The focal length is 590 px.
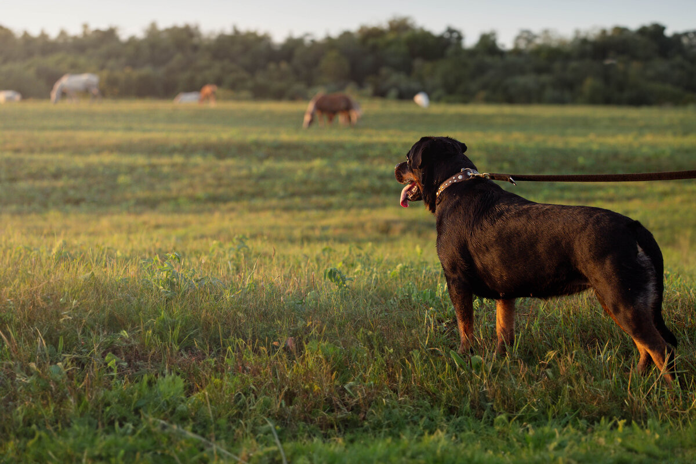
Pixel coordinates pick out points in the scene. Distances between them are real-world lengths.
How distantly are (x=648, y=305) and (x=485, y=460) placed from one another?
140 centimetres

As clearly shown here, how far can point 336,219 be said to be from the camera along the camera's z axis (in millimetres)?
12750

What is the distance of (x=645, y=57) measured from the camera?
68.1 metres

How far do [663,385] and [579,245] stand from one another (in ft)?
3.59

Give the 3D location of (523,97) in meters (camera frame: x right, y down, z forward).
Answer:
(16.55, -12.66, 55.34)

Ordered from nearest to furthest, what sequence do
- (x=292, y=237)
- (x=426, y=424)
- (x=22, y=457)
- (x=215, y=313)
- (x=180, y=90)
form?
(x=22, y=457)
(x=426, y=424)
(x=215, y=313)
(x=292, y=237)
(x=180, y=90)

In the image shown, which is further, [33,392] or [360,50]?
[360,50]

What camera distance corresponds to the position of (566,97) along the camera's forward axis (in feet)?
181

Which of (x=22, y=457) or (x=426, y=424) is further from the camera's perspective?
(x=426, y=424)

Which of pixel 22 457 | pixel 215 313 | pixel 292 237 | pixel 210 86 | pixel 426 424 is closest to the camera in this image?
pixel 22 457

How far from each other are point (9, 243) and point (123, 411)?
5207 mm

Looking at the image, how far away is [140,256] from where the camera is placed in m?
6.72

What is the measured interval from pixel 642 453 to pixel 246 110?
107 feet

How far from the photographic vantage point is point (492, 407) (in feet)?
12.0

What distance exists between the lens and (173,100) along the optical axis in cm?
5244

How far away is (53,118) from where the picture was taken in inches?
1137

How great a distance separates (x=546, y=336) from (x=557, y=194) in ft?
41.4

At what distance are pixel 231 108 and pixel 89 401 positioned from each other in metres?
33.2

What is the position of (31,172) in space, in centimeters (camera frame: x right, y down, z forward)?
(-882, -165, 1633)

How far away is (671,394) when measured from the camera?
3.60 metres

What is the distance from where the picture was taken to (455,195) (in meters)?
4.33

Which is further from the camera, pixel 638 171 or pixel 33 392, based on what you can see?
pixel 638 171

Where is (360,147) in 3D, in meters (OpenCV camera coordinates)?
(0.46, -3.10, 21.42)
